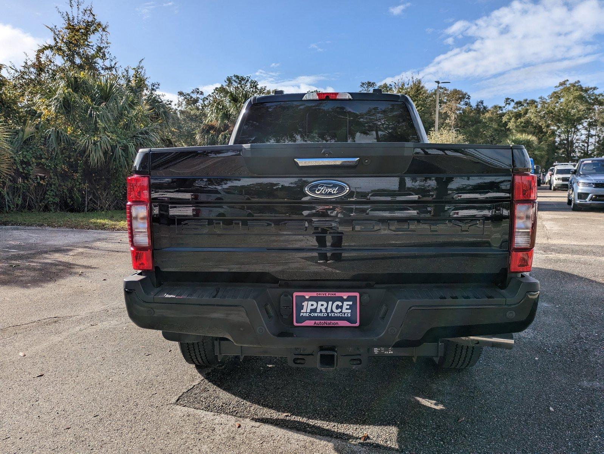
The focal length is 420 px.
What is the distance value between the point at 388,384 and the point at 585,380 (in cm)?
149

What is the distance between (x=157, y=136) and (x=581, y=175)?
15031 mm

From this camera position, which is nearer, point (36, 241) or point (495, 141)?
point (36, 241)

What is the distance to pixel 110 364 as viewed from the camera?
3398 millimetres

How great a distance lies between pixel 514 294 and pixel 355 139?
212 cm

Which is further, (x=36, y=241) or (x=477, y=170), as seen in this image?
(x=36, y=241)

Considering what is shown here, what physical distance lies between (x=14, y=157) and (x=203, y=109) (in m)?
37.9

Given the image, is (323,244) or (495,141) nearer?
(323,244)

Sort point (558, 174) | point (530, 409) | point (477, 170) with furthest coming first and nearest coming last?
point (558, 174)
point (530, 409)
point (477, 170)

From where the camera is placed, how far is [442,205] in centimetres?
231

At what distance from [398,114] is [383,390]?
8.11 ft

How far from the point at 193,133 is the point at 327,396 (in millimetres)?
47379

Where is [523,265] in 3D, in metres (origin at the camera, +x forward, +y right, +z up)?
(2.36, 1.25, -0.21)

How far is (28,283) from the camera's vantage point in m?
5.79

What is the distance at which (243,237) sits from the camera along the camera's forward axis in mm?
2396

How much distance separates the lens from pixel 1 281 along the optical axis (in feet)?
19.3

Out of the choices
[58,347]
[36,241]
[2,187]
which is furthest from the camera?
[2,187]

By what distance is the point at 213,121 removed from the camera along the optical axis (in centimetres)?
2398

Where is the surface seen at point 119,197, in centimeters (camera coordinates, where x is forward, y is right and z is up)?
(1396, -609, 99)

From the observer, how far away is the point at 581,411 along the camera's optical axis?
2693 millimetres

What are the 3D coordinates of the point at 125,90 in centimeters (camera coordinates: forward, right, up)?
(1409, -594, 458)

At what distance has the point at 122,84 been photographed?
1417 centimetres

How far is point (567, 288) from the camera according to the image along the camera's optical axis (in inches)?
222
